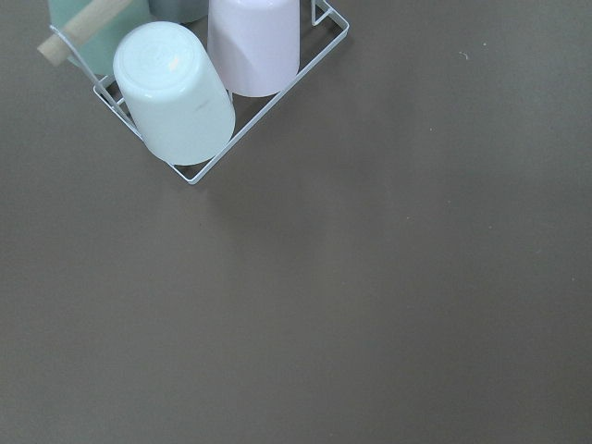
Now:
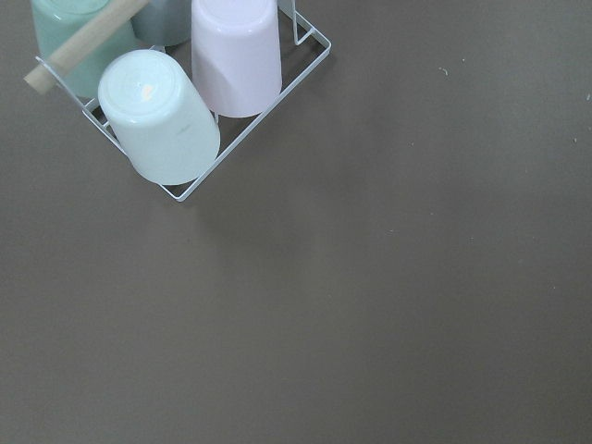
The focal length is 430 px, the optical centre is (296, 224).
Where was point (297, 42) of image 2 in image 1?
[314, 22]
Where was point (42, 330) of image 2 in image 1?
[50, 312]
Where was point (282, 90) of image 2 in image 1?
[299, 70]
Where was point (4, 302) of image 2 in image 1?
[12, 283]
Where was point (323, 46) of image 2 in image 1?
[340, 28]
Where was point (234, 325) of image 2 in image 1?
[246, 310]
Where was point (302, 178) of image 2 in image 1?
[316, 162]
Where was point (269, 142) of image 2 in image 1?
[284, 125]
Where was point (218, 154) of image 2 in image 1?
[233, 135]
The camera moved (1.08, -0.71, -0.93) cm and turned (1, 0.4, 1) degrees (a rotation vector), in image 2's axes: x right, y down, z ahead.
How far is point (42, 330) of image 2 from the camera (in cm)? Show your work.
Match in image 1: (50, 312)
Lens distortion: small
Without the rotation = (50, 312) rotated by (-1, -0.4, -1) degrees = (47, 325)
Parallax in x = 47 - 42 = 5 px, too small to triangulate
Depth by eye: about 39.7 cm
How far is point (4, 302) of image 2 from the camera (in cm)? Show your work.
Match in image 1: (12, 283)
Lens distortion: small
Without the rotation = (12, 283) rotated by (-1, -0.4, -1) degrees = (8, 296)
Parallax in y = 296 - 302 = -6 px, too small to triangulate
Depth by eye: about 39.8 cm
